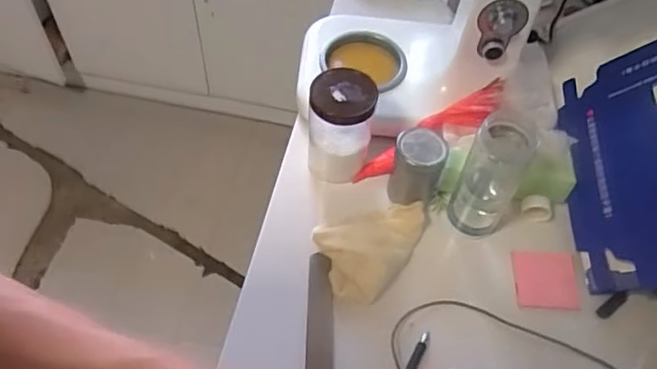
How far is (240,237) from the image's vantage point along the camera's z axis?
6.938 feet

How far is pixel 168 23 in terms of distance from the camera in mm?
1626

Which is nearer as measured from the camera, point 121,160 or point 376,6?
point 376,6

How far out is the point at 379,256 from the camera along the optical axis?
0.693 m

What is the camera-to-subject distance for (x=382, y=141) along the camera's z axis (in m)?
0.838

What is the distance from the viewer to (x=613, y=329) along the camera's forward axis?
68.5 cm

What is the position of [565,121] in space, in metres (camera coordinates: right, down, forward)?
(0.363, -0.097, 0.863)

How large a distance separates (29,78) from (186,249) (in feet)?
2.694

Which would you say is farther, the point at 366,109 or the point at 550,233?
the point at 550,233

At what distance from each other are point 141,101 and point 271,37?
1.787 feet

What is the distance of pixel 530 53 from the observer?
0.873m

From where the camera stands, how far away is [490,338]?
668 mm

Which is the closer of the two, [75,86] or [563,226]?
[563,226]

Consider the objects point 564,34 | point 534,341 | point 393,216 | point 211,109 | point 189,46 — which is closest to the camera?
point 534,341

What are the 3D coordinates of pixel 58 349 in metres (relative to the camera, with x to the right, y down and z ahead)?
(-0.126, 0.077, 0.265)

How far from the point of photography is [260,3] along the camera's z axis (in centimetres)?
153.3

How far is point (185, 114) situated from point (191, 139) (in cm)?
10.1

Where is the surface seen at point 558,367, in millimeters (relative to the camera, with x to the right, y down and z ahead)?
(268, 213, 658)

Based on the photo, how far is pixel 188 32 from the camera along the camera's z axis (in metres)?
1.637

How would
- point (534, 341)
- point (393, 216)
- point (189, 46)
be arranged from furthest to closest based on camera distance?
point (189, 46) > point (393, 216) > point (534, 341)

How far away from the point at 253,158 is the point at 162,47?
0.485 m

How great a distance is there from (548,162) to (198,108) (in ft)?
4.422

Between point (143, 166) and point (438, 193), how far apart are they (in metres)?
1.486
